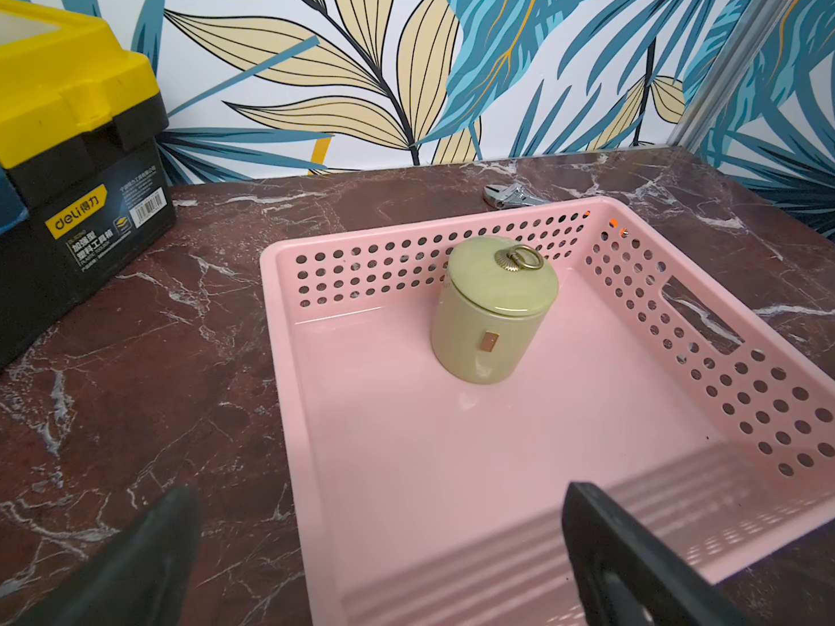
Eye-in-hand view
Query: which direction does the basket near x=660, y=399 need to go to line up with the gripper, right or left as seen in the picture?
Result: Left
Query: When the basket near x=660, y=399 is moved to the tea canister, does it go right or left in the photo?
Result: Left
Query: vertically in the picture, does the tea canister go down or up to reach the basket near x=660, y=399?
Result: Down
